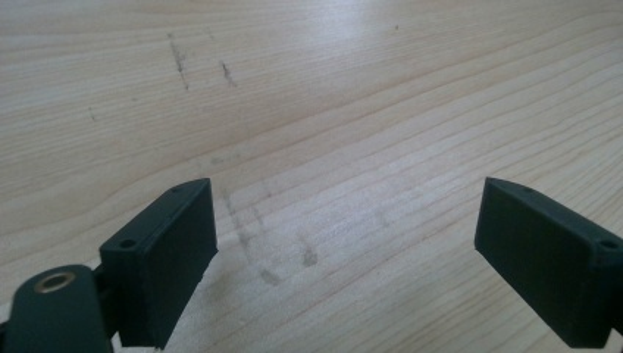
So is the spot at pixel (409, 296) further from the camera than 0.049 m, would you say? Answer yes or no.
Yes
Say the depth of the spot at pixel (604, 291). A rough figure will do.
Its depth is about 0.06 m.
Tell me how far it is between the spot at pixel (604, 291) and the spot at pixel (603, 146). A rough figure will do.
My estimate is 0.14 m.
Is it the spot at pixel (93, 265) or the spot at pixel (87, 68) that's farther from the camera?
The spot at pixel (87, 68) is farther.
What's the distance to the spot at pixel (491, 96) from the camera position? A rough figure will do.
Around 0.17 m.
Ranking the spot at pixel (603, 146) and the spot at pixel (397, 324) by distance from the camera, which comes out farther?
My answer is the spot at pixel (603, 146).
